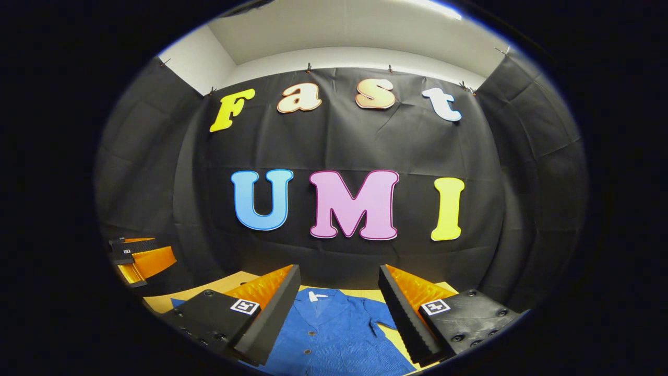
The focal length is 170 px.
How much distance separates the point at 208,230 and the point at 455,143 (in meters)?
1.423

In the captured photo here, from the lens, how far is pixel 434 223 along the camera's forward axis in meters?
0.617

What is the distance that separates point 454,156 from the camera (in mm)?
623

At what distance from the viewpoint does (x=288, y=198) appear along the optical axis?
0.692 m

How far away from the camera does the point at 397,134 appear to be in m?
0.661

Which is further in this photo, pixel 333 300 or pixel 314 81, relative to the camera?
pixel 314 81

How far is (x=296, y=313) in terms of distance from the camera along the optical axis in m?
0.422

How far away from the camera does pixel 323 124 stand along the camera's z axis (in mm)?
693

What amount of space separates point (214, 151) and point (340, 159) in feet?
2.371

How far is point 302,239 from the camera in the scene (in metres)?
0.682

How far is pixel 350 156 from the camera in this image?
672 mm

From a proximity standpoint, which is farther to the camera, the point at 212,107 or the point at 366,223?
the point at 212,107

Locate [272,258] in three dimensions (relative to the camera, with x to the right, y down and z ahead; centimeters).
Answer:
(-30.0, 35.7, 70.0)

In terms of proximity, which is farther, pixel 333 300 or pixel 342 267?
pixel 342 267

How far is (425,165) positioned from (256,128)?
0.823 metres

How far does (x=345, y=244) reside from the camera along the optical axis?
66.0 cm

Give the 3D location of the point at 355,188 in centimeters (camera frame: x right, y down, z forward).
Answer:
(8.0, -1.6, 66.2)

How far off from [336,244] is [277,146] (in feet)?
1.830

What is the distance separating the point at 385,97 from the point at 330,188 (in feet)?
1.922

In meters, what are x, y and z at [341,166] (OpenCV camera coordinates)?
(0.026, -0.118, 0.674)

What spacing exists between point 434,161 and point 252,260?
1024 mm
